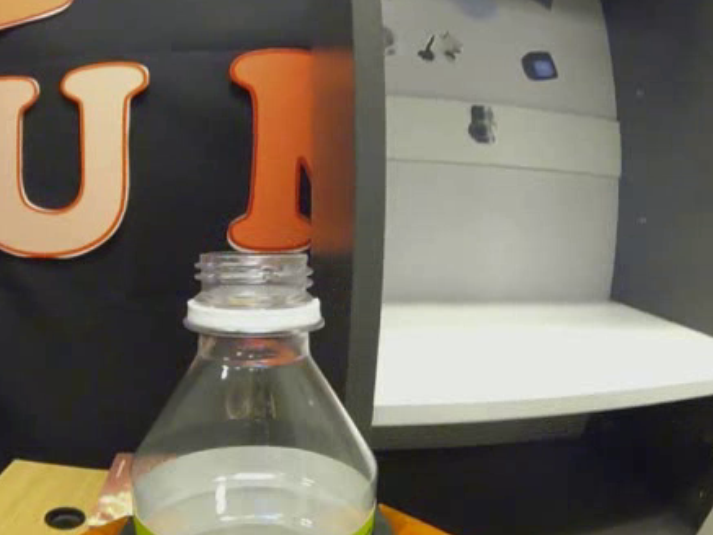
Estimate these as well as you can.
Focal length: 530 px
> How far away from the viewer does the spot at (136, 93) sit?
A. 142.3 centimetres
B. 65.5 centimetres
B. 65.5 centimetres
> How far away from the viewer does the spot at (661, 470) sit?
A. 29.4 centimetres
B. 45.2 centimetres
B. 45.2 centimetres
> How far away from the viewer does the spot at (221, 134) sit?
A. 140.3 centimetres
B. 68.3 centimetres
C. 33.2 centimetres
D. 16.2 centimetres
B. 68.3 centimetres
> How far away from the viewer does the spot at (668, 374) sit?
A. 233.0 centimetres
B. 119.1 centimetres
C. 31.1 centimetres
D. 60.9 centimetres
C. 31.1 centimetres
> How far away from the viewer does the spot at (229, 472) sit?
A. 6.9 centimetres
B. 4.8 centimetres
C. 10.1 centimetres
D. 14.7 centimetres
C. 10.1 centimetres
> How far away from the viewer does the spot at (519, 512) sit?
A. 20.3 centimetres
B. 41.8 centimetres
B. 41.8 centimetres
